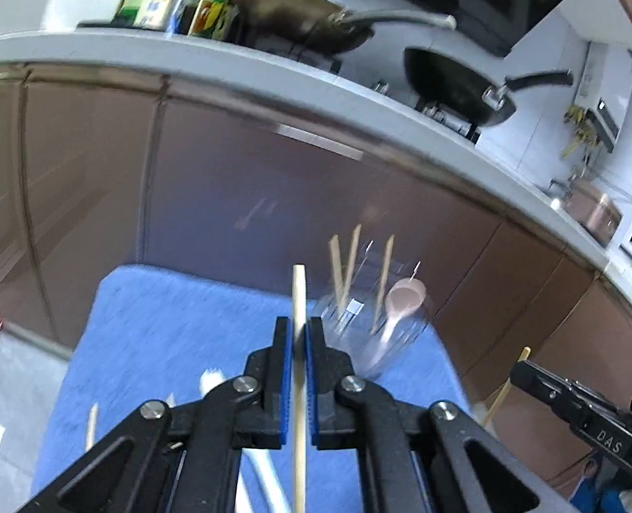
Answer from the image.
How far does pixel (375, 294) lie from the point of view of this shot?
40.2cm from the camera.
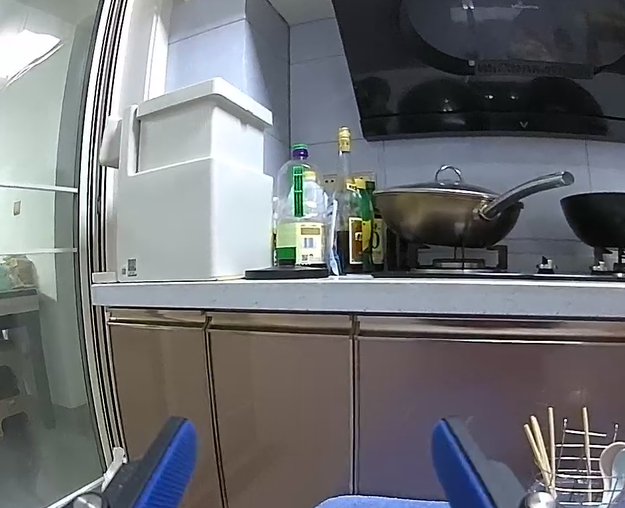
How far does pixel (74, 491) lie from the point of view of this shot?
83.6cm from the camera.
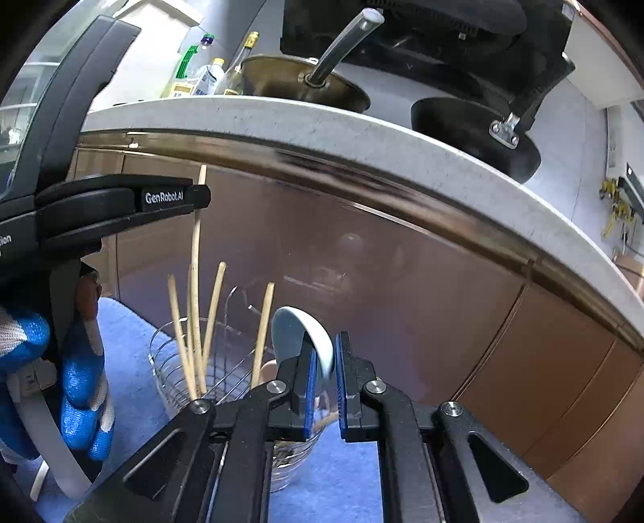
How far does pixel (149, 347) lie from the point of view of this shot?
28.2cm from the camera.
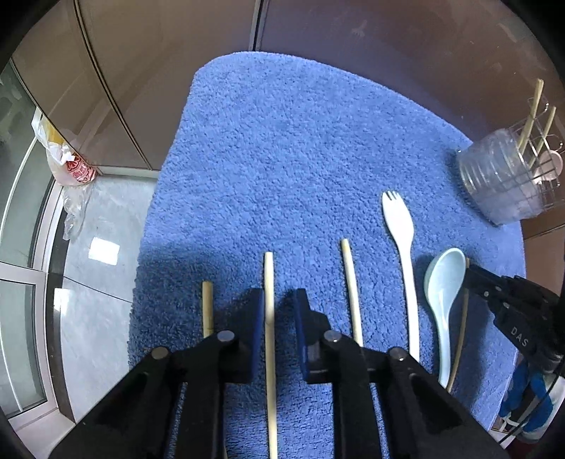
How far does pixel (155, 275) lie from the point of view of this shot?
11.5cm from the camera.
